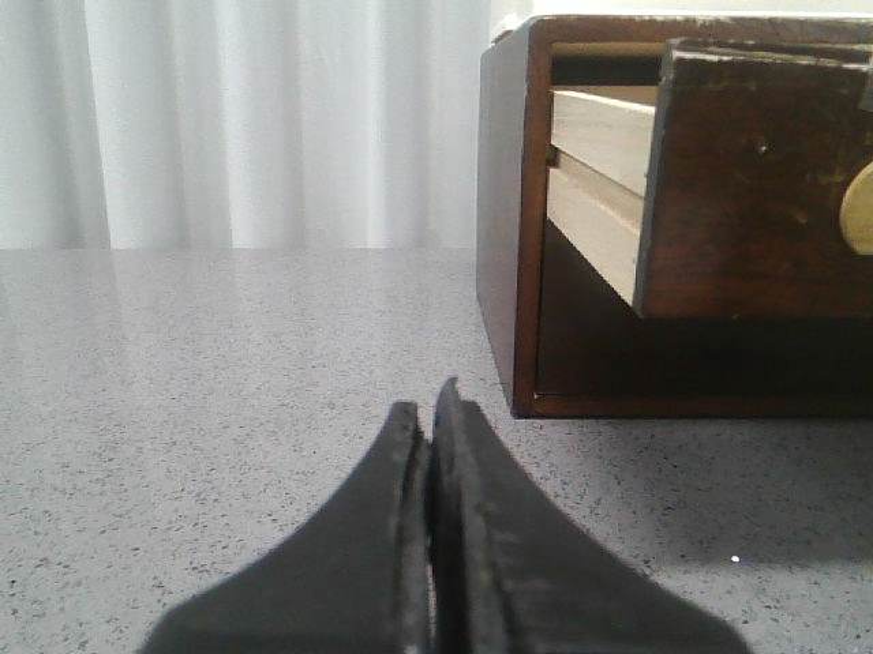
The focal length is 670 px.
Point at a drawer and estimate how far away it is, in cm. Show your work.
Location: (711, 190)
Edges: (709, 41), (709, 316)
Size in the image = 316 - 41 = 275 px
True size: about 7.9 cm
Distance from the camera = focal length * true size / size in the image = 670 * 7.9 / 275 = 19.2 cm
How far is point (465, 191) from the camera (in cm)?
77.7
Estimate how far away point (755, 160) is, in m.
0.190
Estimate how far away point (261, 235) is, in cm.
77.9
